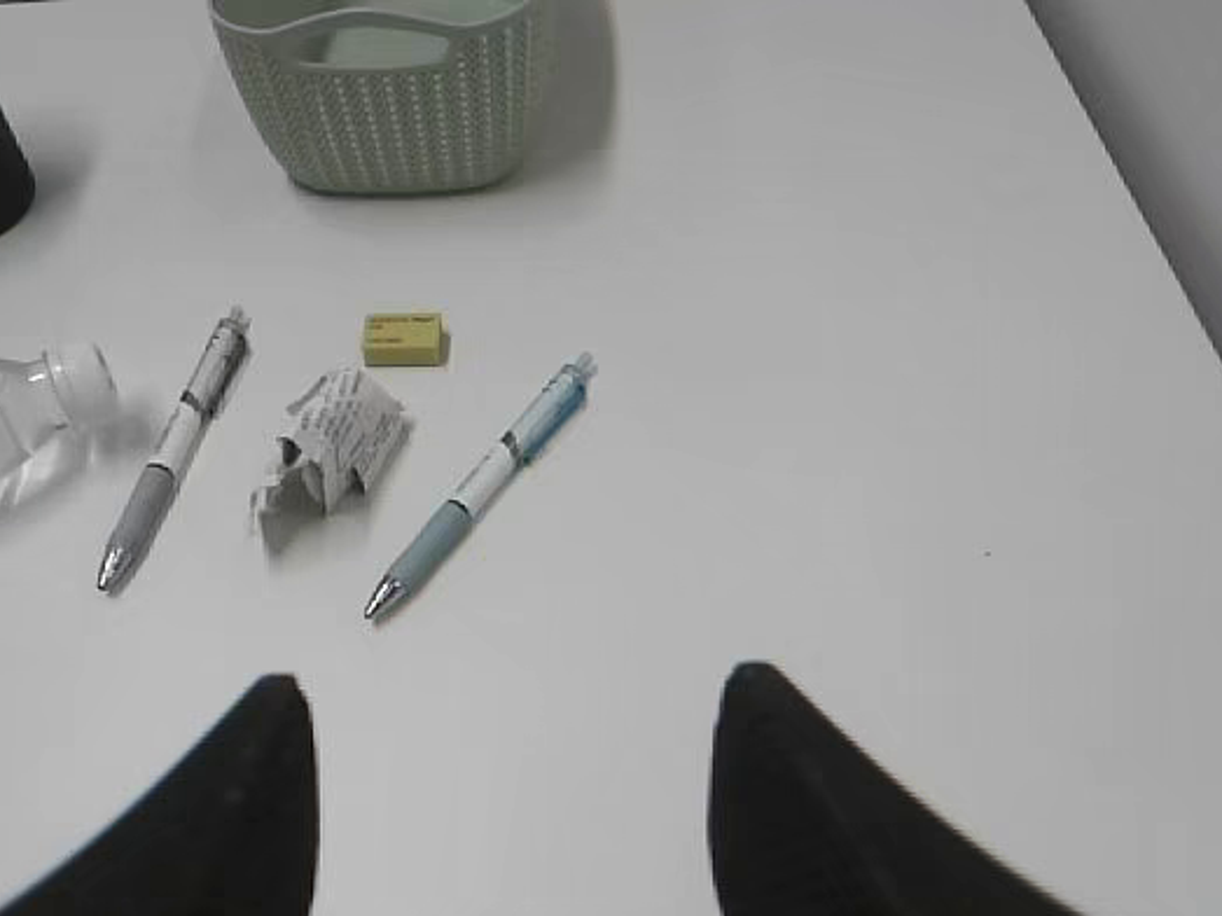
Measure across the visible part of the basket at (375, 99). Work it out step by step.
True span ≈ 13.2 cm
Opposite edges: (241, 96), (543, 96)
Span in the image = 543 − 241 = 302 px
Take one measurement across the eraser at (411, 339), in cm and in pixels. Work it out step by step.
True span ≈ 3.3 cm
Opposite edges: (363, 339), (442, 339)
Span in the image = 442 − 363 = 79 px
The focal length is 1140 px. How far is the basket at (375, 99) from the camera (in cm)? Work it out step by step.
Distance = focal length × true span ÷ span in the image = 1140 × 13.2 ÷ 302 = 49.8 cm
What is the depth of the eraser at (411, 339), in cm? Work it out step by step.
Distance = focal length × true span ÷ span in the image = 1140 × 3.3 ÷ 79 = 47.6 cm
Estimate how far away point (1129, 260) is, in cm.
48.1
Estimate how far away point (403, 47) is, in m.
0.476
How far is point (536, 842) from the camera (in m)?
0.346
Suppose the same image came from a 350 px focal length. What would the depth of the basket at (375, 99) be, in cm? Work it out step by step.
Distance = focal length × true span ÷ span in the image = 350 × 13.2 ÷ 302 = 15.3 cm
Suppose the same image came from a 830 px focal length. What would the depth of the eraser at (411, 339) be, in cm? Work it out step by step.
Distance = focal length × true span ÷ span in the image = 830 × 3.3 ÷ 79 = 34.7 cm
